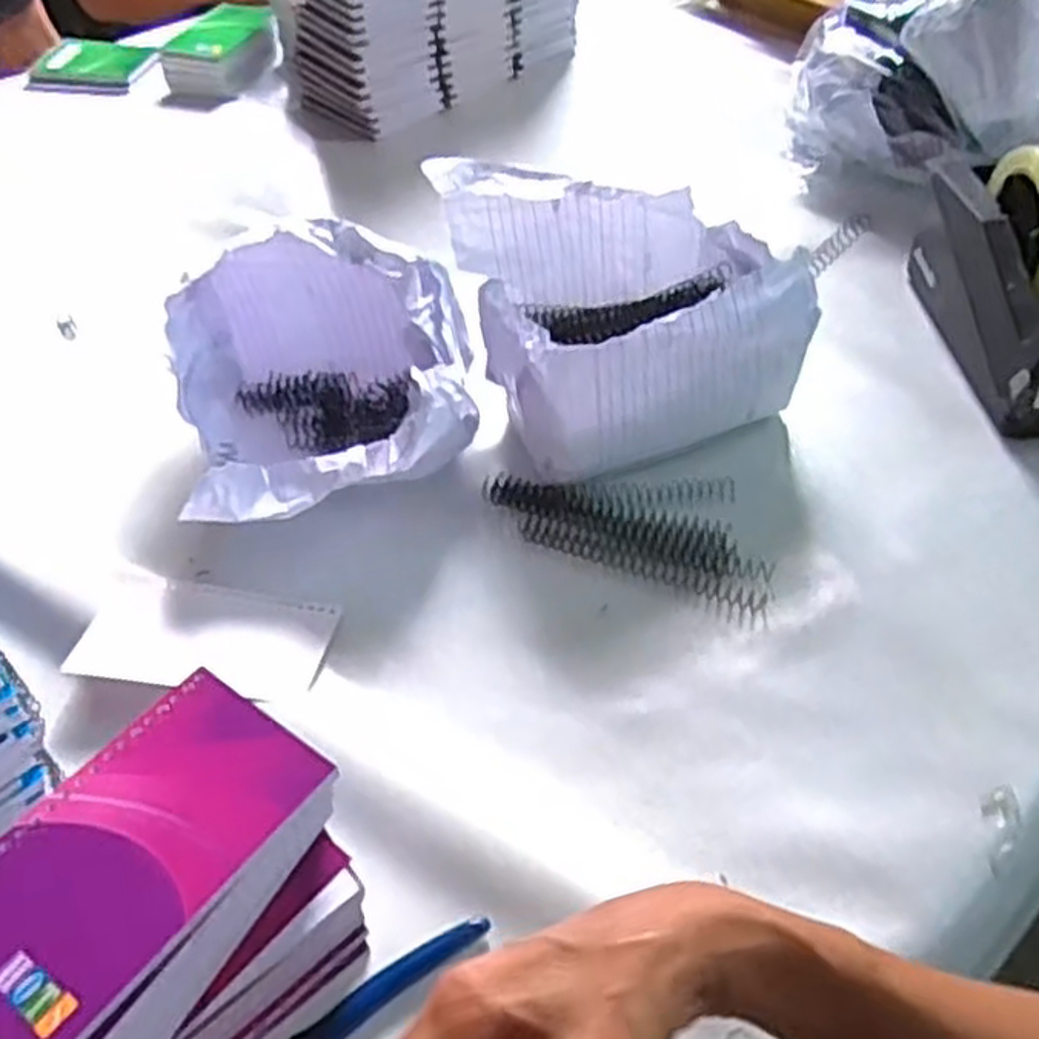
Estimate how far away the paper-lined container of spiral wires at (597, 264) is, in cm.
63.3
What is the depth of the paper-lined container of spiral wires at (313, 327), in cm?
61.2
